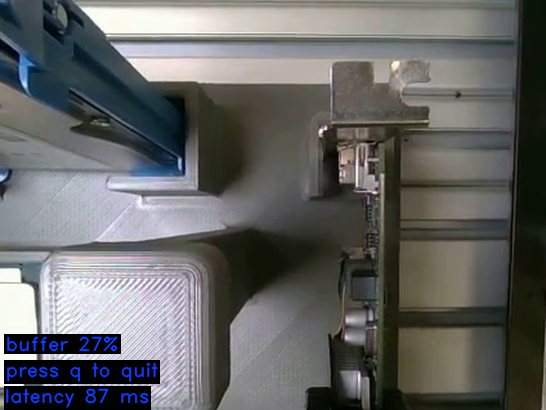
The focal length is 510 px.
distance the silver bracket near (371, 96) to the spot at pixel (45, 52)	7 cm
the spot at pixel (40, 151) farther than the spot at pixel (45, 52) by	8 cm
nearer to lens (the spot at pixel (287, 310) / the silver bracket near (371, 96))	the silver bracket near (371, 96)
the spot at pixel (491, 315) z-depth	22 cm
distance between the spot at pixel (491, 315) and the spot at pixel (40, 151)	19 cm
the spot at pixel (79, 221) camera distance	22 cm
